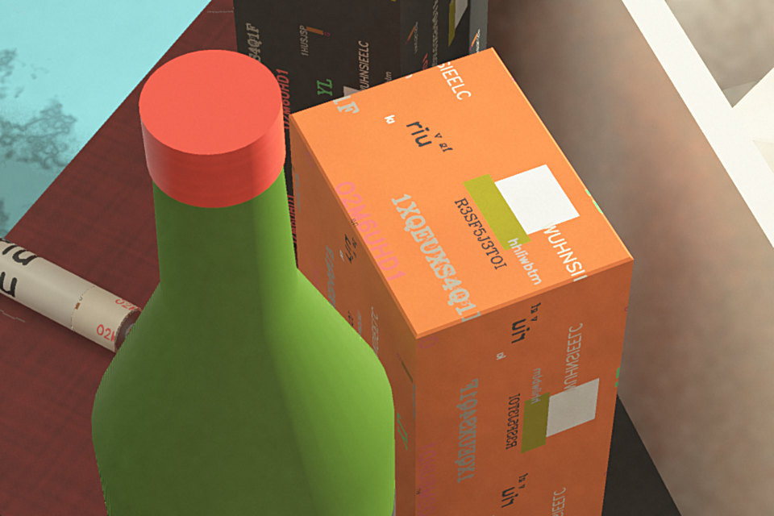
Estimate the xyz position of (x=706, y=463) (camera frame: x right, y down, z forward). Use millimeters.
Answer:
(103, 66, 709)

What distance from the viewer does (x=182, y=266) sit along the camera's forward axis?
19.10 inches

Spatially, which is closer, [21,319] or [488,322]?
[488,322]

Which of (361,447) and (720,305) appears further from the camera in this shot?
(720,305)

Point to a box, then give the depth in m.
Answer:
(468,286), 0.604 m

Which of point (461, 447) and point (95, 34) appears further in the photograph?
point (95, 34)

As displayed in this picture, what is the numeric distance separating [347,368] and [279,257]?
0.162 feet

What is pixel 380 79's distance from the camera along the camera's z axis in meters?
0.736

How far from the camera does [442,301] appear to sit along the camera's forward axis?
0.600 m

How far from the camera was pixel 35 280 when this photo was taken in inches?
31.38

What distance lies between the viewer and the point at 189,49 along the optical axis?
894mm

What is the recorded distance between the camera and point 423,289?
603 millimetres

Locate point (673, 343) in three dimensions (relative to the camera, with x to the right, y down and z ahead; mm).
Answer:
(92, 28, 707)

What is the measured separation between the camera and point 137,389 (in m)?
0.522

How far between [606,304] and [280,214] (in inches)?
6.49

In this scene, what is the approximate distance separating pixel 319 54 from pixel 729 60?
0.196 m

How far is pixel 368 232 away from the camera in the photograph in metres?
0.616

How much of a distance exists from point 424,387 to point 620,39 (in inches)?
5.35
